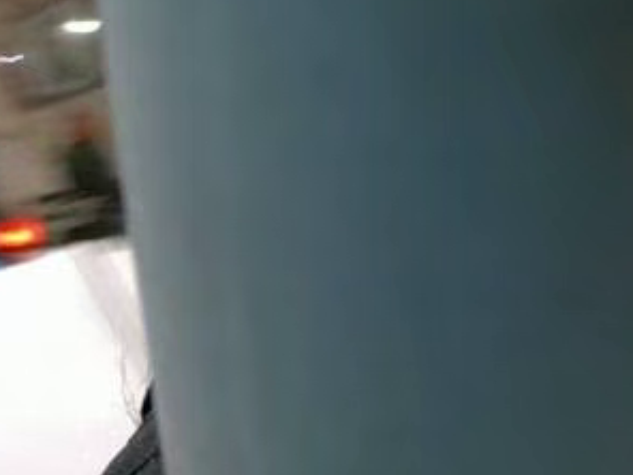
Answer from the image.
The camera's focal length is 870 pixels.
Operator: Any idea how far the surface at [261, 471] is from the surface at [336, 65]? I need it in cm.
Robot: approximately 2.7 cm
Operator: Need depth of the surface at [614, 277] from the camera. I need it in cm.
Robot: approximately 5.1 cm
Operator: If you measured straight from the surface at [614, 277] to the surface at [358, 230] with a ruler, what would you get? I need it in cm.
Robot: approximately 1.5 cm
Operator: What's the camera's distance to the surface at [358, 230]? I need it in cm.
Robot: approximately 5.3 cm
